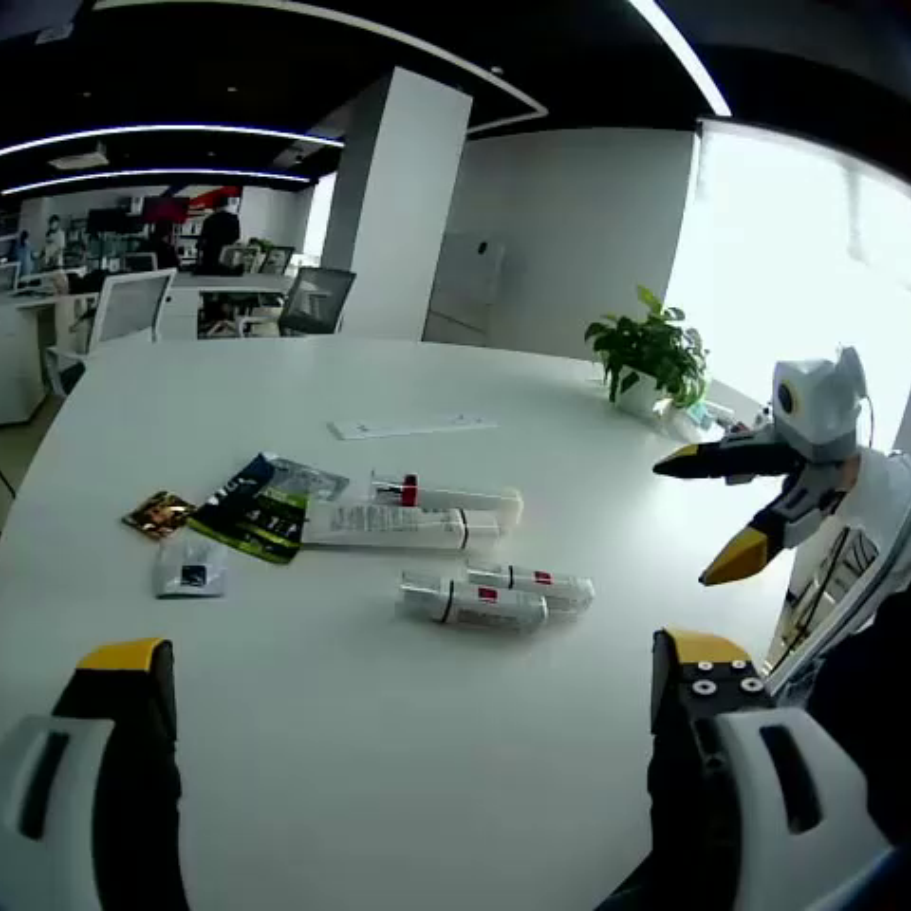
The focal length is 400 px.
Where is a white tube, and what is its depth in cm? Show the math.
Location: (331, 522)
Edge pixels: (306, 523), (500, 529)
Size in the image = √((500 - 306)² + (529 - 523)²) = 194 px
Actual size ≈ 18.6 cm
Distance = focal length × actual size / size in the image = 400 × 18.6 / 194 = 38.4 cm
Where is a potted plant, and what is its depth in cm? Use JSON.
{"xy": [651, 359], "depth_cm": 92.0}
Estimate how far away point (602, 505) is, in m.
0.517
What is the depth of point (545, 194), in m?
2.674
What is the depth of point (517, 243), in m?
2.994
